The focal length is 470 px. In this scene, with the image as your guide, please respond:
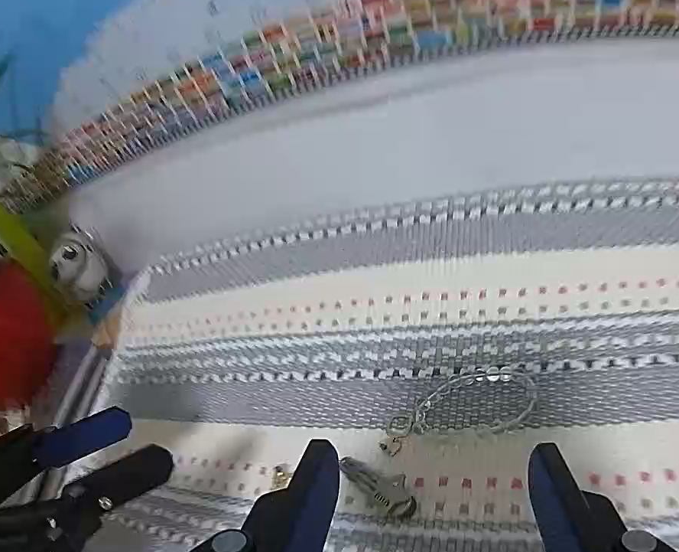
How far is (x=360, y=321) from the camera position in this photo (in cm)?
32.2

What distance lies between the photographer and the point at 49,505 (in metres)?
0.143

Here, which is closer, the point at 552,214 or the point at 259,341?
the point at 552,214

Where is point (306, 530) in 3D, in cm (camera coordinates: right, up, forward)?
(-0.9, -5.2, 8.7)

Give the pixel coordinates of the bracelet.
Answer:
(475, 400)

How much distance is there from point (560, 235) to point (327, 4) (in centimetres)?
22.1

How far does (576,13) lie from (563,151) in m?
0.105

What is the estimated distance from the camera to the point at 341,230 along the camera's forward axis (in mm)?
382

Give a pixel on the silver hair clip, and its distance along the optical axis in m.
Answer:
[378, 491], 0.227 m

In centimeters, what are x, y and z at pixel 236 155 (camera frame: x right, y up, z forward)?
(-9.0, 10.2, 38.7)

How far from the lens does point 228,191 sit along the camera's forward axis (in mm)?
418

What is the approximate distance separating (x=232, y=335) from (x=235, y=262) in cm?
8.4

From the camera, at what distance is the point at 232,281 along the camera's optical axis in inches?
16.32

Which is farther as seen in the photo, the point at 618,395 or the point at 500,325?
the point at 500,325

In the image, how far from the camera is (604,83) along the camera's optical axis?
0.255 metres

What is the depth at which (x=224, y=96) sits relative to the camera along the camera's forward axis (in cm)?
34.4

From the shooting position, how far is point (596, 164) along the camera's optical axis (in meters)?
0.297

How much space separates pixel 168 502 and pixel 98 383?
0.620ft

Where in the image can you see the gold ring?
(282, 476)

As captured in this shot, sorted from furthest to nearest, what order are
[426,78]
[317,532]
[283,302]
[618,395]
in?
[283,302]
[426,78]
[618,395]
[317,532]
